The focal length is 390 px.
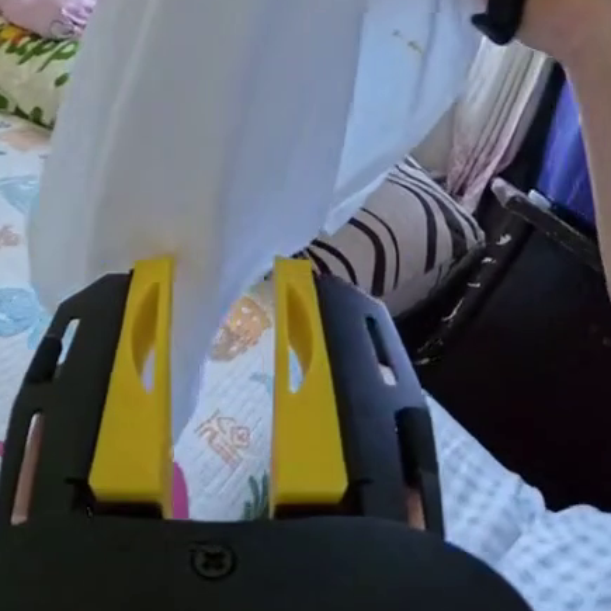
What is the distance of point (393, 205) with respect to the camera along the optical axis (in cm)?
67.7

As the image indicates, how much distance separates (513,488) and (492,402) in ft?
0.88

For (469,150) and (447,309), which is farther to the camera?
(469,150)

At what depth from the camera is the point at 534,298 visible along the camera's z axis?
1.873 ft

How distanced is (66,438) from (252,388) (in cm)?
44.4

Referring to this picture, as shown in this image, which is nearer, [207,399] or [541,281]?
[207,399]

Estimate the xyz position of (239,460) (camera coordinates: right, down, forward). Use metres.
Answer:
(-0.067, 0.172, 0.419)

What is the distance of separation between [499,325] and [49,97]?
1.20 meters

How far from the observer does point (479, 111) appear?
88.9cm

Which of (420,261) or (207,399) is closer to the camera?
(207,399)

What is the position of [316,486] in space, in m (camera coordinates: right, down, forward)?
(0.003, 0.032, 0.068)

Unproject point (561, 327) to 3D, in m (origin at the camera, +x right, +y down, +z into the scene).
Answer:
(0.397, 0.045, 0.557)

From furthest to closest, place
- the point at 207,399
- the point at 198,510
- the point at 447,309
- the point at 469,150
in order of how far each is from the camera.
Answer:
the point at 469,150 > the point at 447,309 > the point at 207,399 > the point at 198,510

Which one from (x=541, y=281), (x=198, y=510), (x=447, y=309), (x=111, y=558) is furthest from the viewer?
(x=447, y=309)

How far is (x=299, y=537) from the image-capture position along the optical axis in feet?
0.18

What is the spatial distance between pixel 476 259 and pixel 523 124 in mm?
397

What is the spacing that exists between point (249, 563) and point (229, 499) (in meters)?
0.38

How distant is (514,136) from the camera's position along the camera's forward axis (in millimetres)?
815

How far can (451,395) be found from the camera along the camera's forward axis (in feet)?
2.16

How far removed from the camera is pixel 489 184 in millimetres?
837

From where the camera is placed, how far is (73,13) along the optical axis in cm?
82.3

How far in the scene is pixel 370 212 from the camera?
667mm

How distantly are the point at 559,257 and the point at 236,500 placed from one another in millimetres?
547
